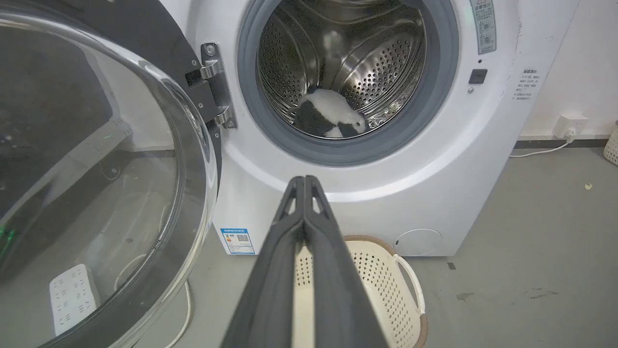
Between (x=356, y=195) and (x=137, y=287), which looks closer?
(x=137, y=287)

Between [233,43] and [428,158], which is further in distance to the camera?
[428,158]

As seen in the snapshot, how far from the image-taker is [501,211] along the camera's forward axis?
2.436ft

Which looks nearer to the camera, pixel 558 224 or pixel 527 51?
pixel 527 51

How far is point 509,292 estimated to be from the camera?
54.6 cm

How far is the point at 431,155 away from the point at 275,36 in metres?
0.53

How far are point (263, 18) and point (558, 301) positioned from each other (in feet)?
2.83

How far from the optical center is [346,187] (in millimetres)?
500

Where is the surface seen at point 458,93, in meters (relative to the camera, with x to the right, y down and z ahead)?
(0.244, -0.124, 0.373)

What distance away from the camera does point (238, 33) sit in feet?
1.12

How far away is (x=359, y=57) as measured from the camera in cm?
67.4

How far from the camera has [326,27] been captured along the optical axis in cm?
64.7

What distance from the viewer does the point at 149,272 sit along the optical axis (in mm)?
294

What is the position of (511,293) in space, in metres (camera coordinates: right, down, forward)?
(0.494, 0.299, 0.544)

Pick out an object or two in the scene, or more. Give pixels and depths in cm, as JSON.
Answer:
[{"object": "door", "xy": [144, 49], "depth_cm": 24.5}]

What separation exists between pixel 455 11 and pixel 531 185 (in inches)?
33.32

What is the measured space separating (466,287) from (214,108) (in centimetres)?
69.4

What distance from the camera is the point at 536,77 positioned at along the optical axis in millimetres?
331
